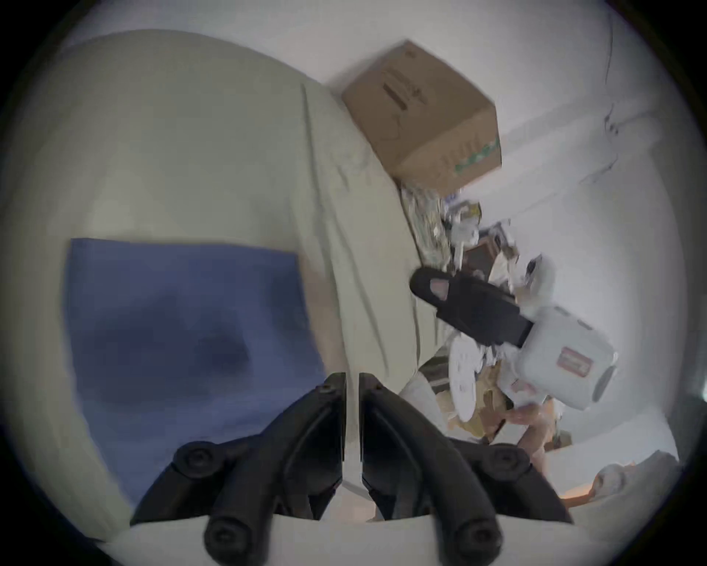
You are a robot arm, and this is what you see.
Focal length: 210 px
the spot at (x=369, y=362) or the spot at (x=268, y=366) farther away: spot at (x=369, y=362)
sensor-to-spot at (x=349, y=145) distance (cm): 53.2
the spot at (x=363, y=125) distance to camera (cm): 73.8
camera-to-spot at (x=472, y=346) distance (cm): 72.0
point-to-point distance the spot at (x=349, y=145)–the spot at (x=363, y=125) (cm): 35.2
